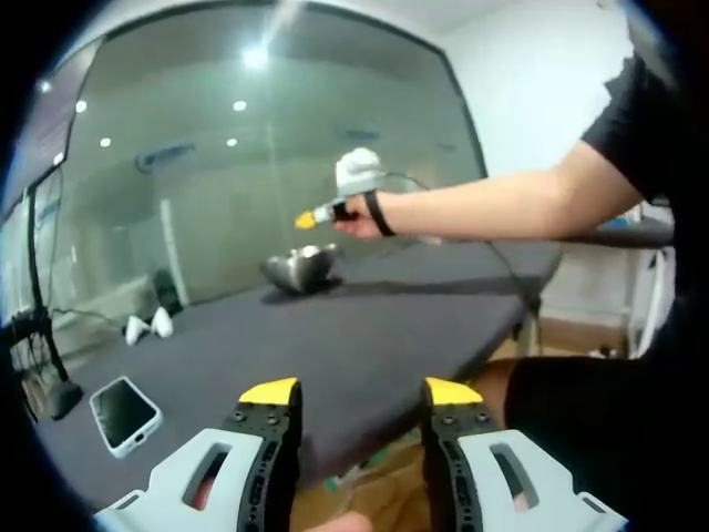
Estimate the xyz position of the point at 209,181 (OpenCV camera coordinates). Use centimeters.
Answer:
(-52.2, -30.4, 64.3)

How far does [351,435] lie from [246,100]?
40.49 inches

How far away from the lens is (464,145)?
1.354 meters

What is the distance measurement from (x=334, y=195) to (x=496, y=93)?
5.064 ft

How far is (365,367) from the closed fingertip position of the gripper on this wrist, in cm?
9.3

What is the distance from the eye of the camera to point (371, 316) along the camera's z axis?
12.79 inches

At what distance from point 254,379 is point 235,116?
88.8 cm

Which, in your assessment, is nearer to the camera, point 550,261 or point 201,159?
point 550,261

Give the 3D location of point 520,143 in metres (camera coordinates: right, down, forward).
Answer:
(1.118, -0.893, 1.203)

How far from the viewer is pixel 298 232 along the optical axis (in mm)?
840

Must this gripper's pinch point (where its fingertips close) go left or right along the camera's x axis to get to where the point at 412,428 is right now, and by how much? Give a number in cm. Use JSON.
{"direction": "right", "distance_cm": 4.3}

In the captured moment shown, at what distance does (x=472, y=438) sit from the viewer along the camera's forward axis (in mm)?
55

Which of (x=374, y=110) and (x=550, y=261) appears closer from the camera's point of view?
(x=550, y=261)

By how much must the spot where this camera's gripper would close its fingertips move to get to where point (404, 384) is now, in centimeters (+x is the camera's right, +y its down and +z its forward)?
(3.8, 4.3, 5.0)

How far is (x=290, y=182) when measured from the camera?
0.802 m

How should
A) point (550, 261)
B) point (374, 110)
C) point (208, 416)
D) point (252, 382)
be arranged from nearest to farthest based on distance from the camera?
point (208, 416)
point (252, 382)
point (550, 261)
point (374, 110)

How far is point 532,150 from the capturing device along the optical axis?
3.769 feet

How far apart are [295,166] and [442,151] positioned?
90.9 cm

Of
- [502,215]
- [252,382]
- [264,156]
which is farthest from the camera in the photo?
[264,156]

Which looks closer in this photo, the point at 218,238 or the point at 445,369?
the point at 445,369

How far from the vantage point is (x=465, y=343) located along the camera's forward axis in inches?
8.31

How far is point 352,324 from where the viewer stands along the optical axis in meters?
0.311

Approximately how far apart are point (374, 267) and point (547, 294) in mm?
1462

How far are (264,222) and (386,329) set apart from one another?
66.3 cm

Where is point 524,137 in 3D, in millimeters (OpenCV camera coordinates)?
(1141, -925, 1159)

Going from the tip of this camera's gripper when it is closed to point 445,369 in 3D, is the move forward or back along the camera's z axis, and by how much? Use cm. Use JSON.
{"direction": "forward", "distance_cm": 5.8}

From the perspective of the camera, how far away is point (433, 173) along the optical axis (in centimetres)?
119.3
